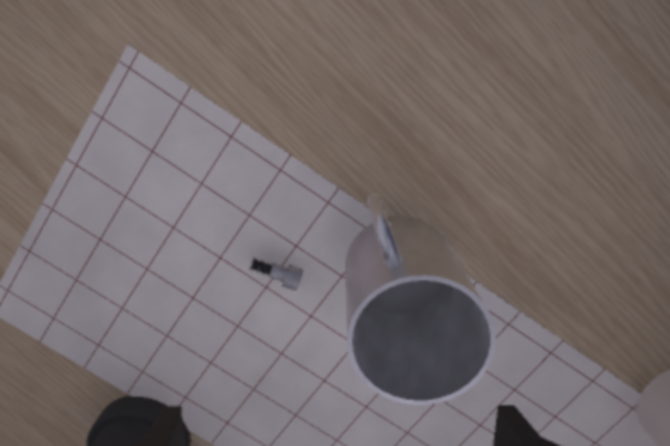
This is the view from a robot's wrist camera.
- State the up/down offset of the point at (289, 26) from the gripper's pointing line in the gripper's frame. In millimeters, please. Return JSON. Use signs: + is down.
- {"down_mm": -132}
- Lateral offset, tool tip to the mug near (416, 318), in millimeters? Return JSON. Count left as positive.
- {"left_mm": -77}
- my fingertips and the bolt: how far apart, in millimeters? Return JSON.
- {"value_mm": 230}
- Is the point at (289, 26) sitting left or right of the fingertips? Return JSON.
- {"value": "left"}
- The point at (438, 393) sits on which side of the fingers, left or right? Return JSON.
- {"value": "right"}
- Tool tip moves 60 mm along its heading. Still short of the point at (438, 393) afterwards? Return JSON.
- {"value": true}
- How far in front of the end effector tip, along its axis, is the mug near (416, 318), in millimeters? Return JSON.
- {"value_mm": 213}
